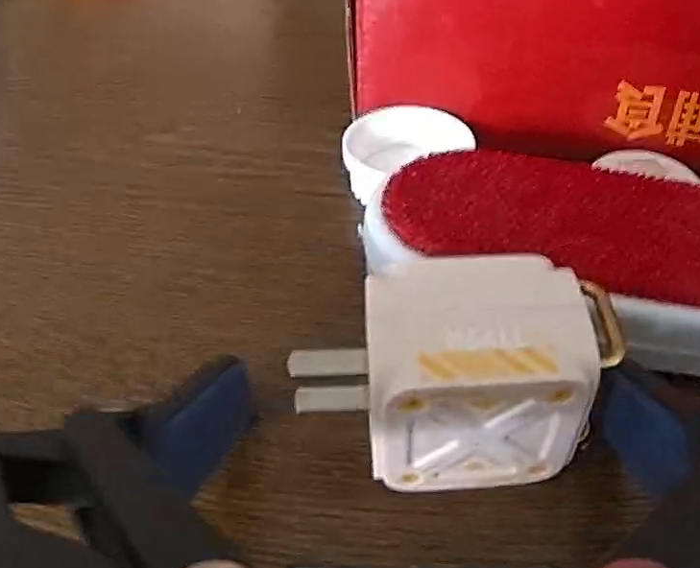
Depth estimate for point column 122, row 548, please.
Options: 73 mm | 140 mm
73 mm
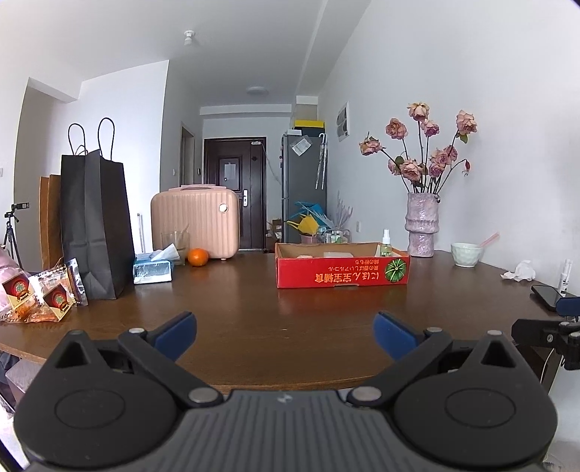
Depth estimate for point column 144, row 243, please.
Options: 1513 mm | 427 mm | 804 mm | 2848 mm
2848 mm
